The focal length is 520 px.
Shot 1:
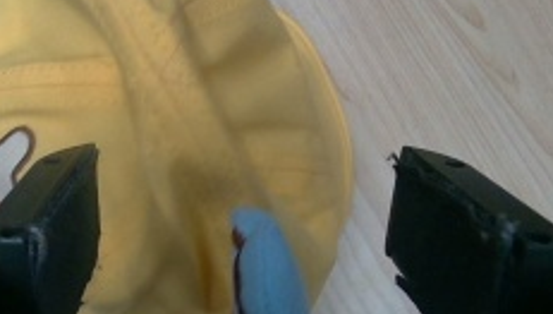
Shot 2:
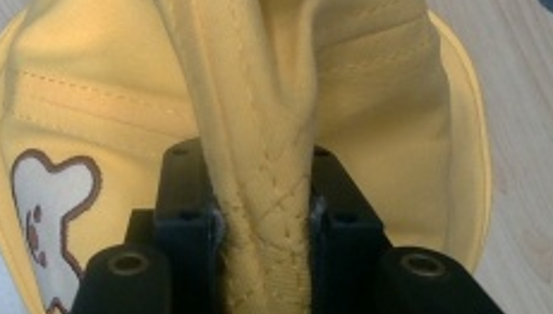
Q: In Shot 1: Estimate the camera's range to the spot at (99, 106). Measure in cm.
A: Roughly 14.7 centimeters from the viewpoint.
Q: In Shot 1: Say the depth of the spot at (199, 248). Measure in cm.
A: Somewhere near 13.3 centimeters.
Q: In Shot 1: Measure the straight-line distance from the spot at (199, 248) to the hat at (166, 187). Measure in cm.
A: Approximately 2.1 centimeters.
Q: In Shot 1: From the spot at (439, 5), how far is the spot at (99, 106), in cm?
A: Best guess: 22.7 centimeters.
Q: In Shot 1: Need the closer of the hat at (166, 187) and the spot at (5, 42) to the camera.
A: The hat at (166, 187), by the look of it.
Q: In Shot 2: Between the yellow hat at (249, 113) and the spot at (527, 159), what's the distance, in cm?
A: Roughly 36.4 centimeters.
